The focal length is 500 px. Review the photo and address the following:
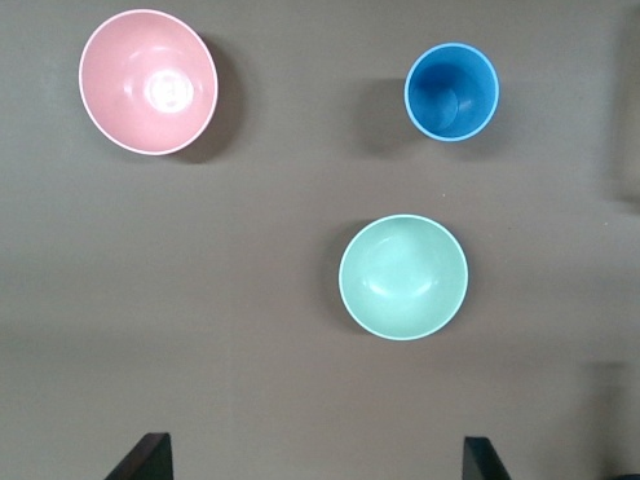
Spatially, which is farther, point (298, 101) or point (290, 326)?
point (290, 326)

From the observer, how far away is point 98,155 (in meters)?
0.574

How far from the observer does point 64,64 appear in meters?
0.562

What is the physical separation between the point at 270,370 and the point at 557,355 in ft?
1.132

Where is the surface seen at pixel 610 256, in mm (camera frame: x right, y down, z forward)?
(335, 19, 552)

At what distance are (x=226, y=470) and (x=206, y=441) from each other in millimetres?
46

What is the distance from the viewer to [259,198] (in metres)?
0.570

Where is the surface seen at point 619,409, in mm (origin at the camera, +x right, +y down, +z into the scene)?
(369, 208, 578)

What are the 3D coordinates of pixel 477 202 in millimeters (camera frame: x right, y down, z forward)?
(178, -42, 555)

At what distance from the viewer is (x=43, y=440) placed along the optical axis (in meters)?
0.632

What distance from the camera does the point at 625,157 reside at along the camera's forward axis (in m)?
0.536

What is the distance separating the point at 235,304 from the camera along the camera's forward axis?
23.22 inches

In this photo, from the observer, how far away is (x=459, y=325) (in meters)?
0.577

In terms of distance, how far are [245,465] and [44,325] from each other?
0.294 meters

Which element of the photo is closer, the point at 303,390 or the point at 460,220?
the point at 460,220

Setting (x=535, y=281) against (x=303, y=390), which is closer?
(x=535, y=281)

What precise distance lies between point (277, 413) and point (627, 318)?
43.5cm

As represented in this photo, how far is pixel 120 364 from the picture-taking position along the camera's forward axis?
2.000 ft

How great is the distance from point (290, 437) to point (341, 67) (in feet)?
1.436

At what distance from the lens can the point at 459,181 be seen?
0.553 metres

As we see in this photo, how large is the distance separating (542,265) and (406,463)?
0.295 m
